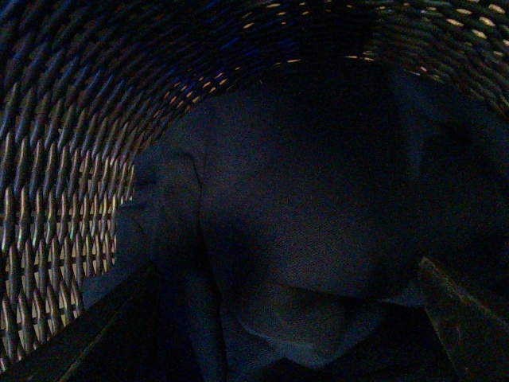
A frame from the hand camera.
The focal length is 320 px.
fingertips to the woven basket at pixel column 56, row 199 along approach axis: 9.6 centimeters.
L/R of the clothes at pixel column 302, row 214 w.r.t. gripper: Right.
the woven basket at pixel column 56, row 199 horizontal side vs hand: Left.
the clothes at pixel column 302, row 214 ahead of fingertips along the approach axis: 3.2 centimeters.
